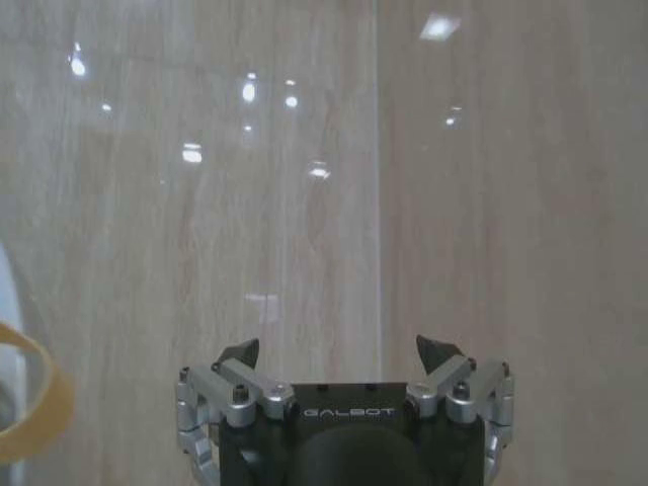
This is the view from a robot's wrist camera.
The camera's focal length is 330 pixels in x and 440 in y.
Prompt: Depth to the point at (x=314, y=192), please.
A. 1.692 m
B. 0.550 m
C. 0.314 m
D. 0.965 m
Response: B. 0.550 m

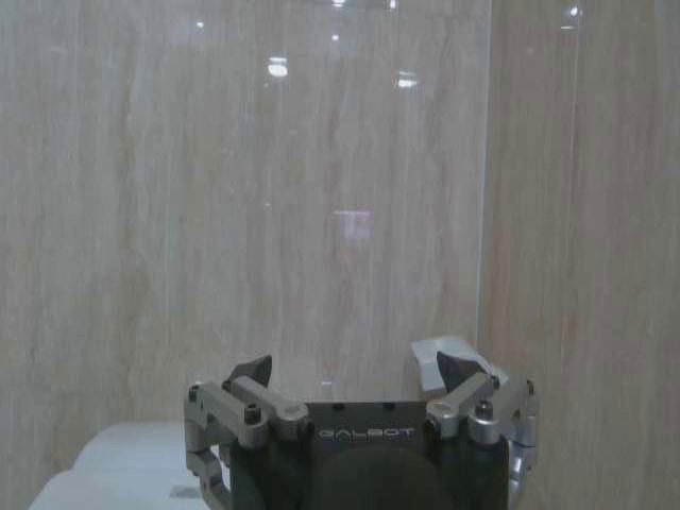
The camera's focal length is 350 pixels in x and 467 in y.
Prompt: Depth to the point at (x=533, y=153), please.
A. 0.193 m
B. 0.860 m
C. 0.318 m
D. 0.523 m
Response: D. 0.523 m

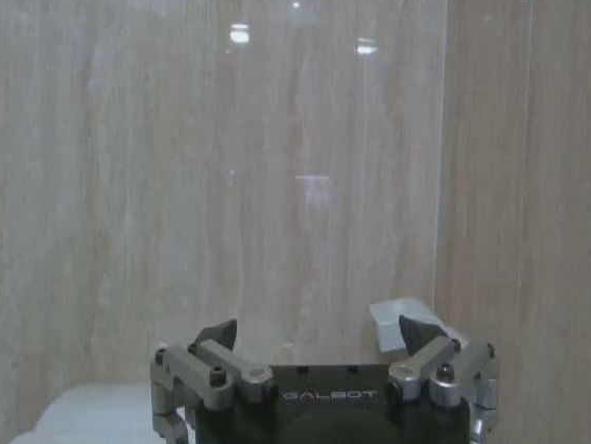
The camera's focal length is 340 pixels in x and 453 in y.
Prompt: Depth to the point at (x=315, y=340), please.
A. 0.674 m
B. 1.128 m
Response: A. 0.674 m

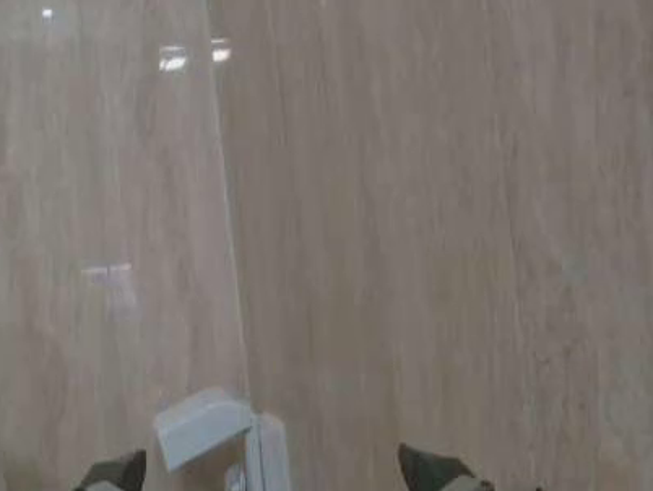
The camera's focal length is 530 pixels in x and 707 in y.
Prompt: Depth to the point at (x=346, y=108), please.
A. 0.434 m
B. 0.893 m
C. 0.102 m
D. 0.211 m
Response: A. 0.434 m

